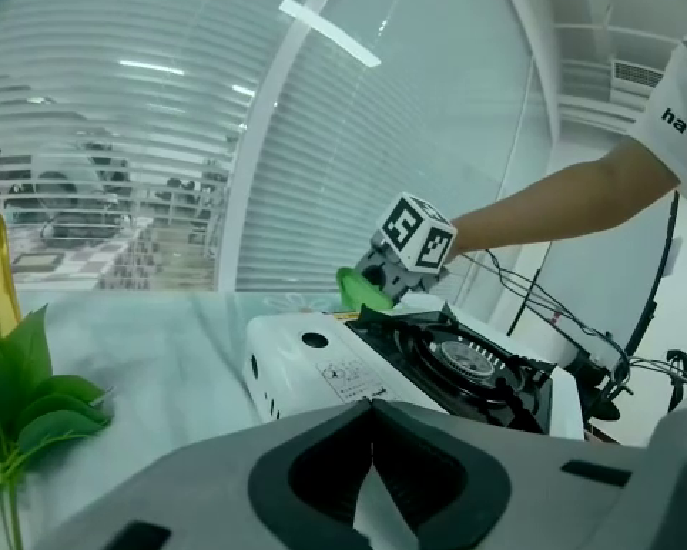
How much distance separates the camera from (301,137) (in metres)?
0.391

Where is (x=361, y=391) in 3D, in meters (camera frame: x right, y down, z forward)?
(0.011, 0.076, 0.129)

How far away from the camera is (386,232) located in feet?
0.923

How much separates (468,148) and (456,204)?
0.218 metres

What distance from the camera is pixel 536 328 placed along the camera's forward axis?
55.19 inches

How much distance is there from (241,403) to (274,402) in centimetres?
7.6

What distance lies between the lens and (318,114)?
15.24 inches

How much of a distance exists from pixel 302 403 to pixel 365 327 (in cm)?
11.9

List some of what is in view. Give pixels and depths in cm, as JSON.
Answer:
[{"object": "stove", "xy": [328, 372], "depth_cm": 14.0}]

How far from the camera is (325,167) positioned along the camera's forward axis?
445 millimetres

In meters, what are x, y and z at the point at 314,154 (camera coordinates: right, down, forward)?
(-0.063, -0.249, 0.420)

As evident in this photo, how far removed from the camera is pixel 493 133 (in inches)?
28.70

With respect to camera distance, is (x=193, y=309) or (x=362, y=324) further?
(x=193, y=309)

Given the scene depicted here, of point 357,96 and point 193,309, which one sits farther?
point 357,96

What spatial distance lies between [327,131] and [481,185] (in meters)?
0.761

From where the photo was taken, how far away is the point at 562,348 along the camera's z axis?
1195mm

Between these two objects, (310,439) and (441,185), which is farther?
(441,185)

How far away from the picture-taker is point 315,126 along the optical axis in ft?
1.293
